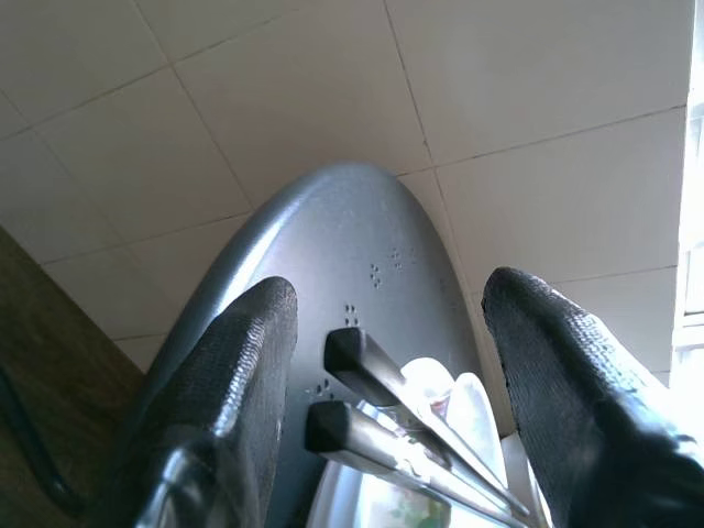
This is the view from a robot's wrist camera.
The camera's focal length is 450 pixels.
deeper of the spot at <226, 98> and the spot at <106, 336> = the spot at <106, 336>
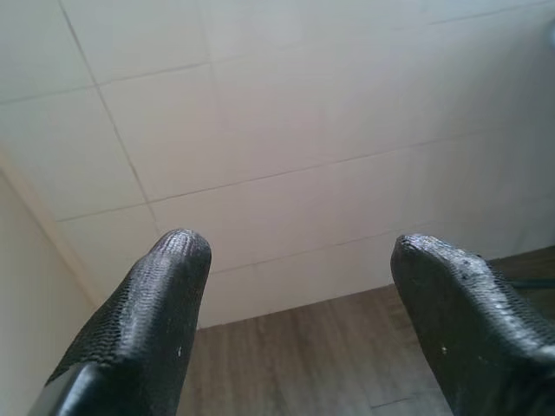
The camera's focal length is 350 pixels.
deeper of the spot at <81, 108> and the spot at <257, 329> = the spot at <257, 329>
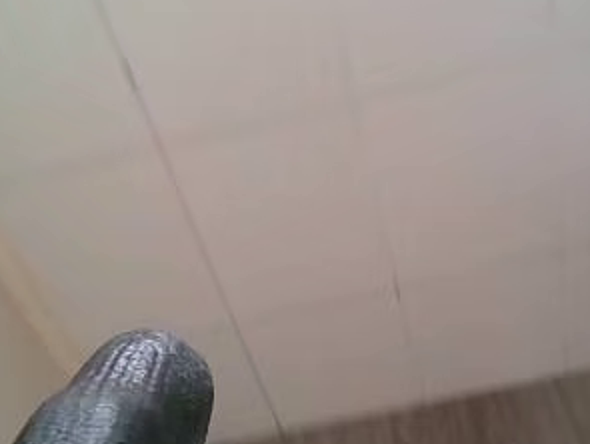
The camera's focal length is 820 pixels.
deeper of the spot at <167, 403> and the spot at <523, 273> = the spot at <523, 273>
